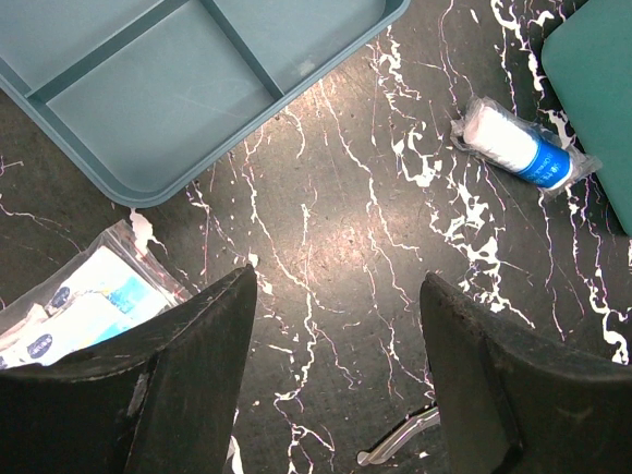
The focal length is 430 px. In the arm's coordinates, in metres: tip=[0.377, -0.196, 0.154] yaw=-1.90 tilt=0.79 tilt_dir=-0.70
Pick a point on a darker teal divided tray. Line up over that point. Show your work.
Darker teal divided tray: pixel (146, 64)
Spot straight below the gripper: (266, 226)
Error right in the picture ~ -0.066 m
Error up in the picture ~ 0.094 m
Picture right, in the arm's axes = (cos(yaw), sin(yaw)) = (cos(-1.90), sin(-1.90)) = (-0.323, -0.946)
Picture up, in the arm's axes = (-sin(yaw), cos(yaw)) = (0.946, -0.323)
Move = error right * picture right + error up * picture up = -0.066 * (-0.323, -0.946) + 0.094 * (0.946, -0.323) = (0.110, 0.032) m
Target = tip + move = (0.377, -0.196) + (0.110, 0.032) = (0.487, -0.164) m
Length of the move = sqrt(0.110**2 + 0.032**2) = 0.115 m
Lined up before moving (within 0.02 m)? 0.115 >= 0.02, so no
